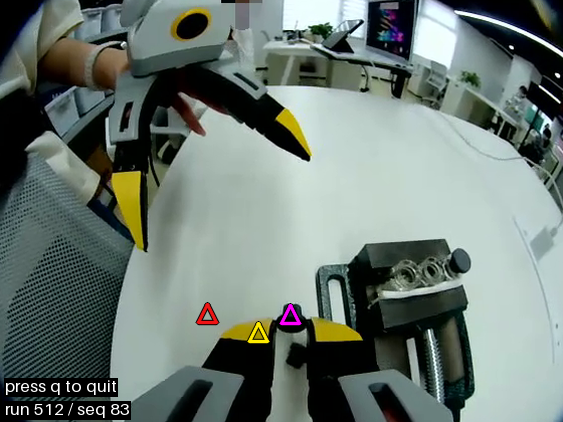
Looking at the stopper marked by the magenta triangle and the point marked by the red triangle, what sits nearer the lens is the stopper marked by the magenta triangle.
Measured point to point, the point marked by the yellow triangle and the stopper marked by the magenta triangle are 4.1 cm apart.
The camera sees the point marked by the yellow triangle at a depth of 8.1 cm.
